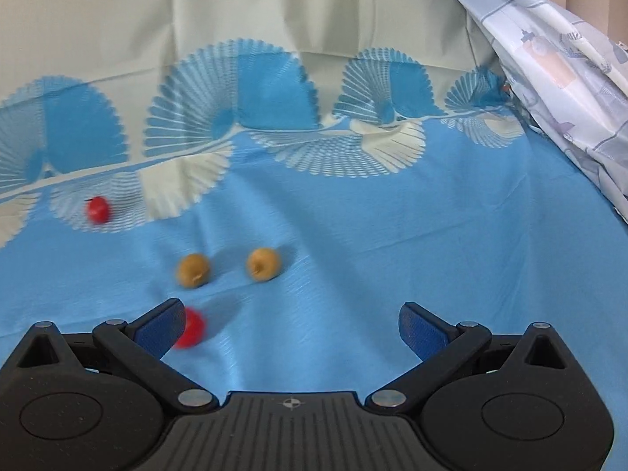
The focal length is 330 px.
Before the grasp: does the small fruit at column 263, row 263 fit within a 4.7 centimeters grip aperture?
yes
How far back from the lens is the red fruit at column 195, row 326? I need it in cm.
From the viewpoint of this photo, the red fruit at column 195, row 326 is 21.2 centimeters away.
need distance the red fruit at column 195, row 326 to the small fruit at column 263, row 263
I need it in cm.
The segment joining the red fruit at column 195, row 326 and the small fruit at column 263, row 263 has a length of 7.3 centimeters.
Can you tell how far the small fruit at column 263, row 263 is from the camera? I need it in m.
Measured from the camera, the small fruit at column 263, row 263 is 0.253 meters away.
